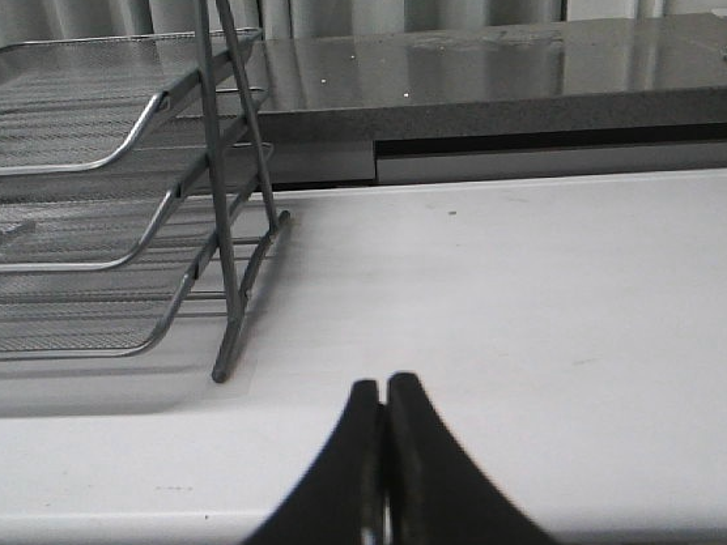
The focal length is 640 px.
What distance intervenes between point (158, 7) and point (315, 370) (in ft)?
3.340

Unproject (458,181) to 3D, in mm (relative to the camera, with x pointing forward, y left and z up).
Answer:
(741, -110, 106)

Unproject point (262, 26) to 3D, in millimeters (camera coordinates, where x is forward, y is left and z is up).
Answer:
(1248, 197, 478)

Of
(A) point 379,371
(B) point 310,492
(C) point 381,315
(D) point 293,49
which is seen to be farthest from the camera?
(D) point 293,49

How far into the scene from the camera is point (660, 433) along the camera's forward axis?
37.1 cm

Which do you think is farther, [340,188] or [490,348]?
[340,188]

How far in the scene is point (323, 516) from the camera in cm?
7.3

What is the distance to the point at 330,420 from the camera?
40.3 centimetres

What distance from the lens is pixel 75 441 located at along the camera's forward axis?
404 mm

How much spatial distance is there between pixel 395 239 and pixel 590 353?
235mm

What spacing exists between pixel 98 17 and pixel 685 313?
120.3cm

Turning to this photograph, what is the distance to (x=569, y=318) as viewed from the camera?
0.479 meters

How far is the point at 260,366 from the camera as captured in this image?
0.457 metres

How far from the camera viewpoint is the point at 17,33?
1268 millimetres

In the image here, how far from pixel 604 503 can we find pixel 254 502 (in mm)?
182

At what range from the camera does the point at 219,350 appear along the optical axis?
46.0 centimetres

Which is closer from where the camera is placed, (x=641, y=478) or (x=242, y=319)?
(x=641, y=478)

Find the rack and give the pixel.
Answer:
(110,199)
